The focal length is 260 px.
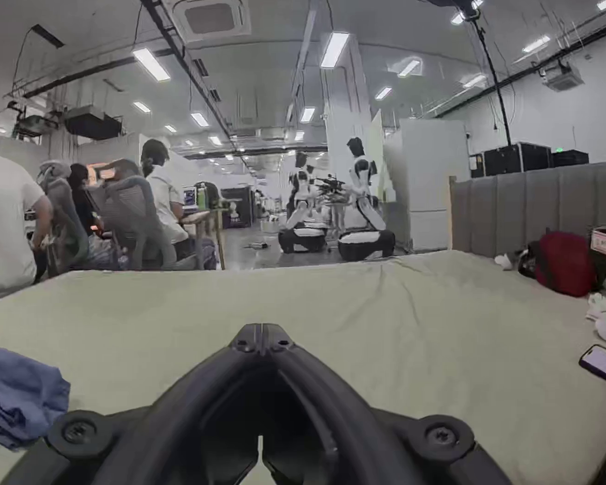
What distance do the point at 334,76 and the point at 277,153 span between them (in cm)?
295.2

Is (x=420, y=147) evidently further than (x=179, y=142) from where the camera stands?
No

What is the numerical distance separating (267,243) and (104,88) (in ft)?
21.935

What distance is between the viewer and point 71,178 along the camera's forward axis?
1.228 metres

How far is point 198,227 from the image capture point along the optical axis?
1.563m

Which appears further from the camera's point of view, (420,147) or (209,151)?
(209,151)

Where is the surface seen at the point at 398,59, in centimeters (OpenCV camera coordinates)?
(299.5, -511.5, 612.7)

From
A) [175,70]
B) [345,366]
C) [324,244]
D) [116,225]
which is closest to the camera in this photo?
[345,366]

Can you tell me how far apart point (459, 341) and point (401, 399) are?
8.28 inches

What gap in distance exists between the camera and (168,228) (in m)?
1.360

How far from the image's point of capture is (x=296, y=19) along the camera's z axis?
439.2 centimetres

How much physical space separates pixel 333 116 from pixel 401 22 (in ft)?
9.932

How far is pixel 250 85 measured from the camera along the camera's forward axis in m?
6.978

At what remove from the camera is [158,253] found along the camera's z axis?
1282 millimetres

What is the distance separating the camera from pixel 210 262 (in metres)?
1.684

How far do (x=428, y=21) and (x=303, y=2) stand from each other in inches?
122.25

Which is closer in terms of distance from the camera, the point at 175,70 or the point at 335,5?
the point at 335,5

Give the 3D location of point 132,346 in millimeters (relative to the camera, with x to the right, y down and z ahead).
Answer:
(-337, 225, 436)

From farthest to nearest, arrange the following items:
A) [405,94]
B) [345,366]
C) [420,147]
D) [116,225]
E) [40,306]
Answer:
[405,94] > [420,147] > [116,225] > [40,306] > [345,366]

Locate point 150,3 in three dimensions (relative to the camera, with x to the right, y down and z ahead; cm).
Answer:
(-183.7, -305.8, 198.5)

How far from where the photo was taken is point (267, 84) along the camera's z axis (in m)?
6.992

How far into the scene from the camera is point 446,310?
23.53 inches

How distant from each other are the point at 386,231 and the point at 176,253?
2.532m
